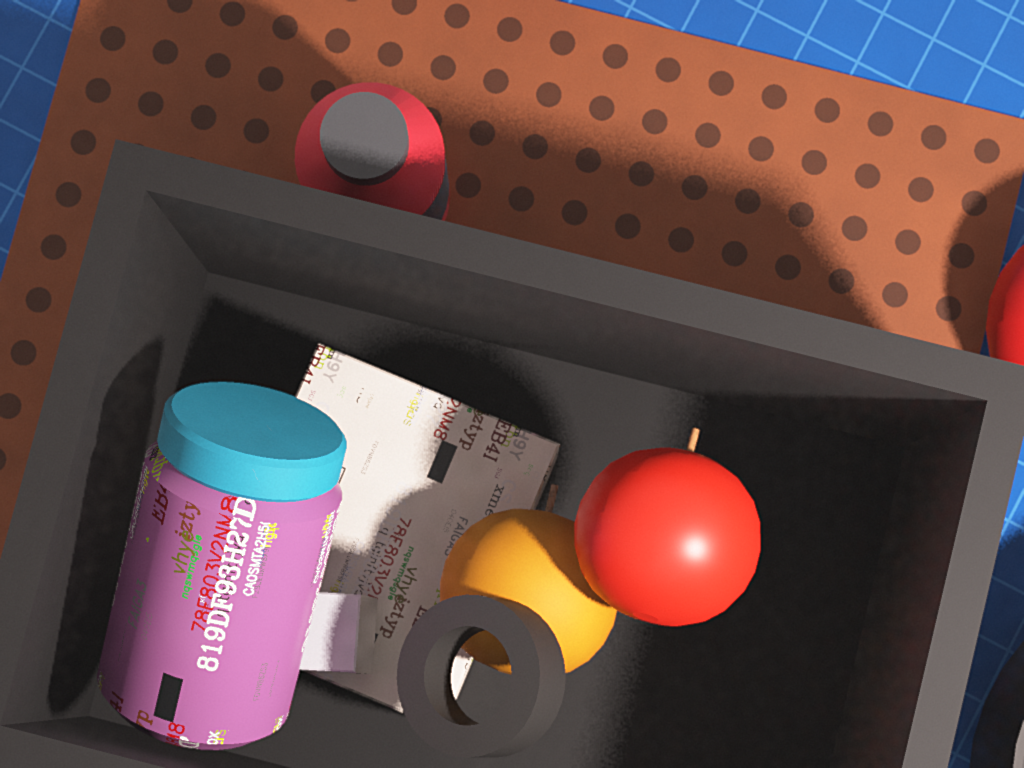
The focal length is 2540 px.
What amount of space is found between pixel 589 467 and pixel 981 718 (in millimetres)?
174

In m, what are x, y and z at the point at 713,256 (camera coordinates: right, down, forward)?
(0.077, -0.049, 0.974)

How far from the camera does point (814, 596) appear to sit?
95.6cm

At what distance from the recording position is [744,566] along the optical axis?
0.82 m

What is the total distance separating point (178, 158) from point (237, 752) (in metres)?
0.25

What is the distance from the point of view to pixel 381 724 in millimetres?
951

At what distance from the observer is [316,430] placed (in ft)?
2.69

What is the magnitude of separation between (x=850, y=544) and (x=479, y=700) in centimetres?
15.1

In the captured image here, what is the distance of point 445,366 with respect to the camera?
96.6 cm

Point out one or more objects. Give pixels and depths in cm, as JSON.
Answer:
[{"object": "cube", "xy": [341, 634], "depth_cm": 86.5}, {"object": "jar", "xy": [222, 565], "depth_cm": 79.7}]

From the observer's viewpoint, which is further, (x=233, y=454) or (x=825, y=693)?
(x=825, y=693)

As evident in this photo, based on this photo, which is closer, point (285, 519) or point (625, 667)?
point (285, 519)

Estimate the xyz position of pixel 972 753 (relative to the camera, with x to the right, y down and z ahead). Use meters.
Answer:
(0.172, 0.138, 0.951)

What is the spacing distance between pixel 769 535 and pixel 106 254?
0.29 metres

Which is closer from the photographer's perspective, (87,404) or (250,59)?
(87,404)

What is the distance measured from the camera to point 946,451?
0.86m

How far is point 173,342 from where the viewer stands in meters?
0.93

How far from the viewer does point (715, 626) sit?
0.95 m
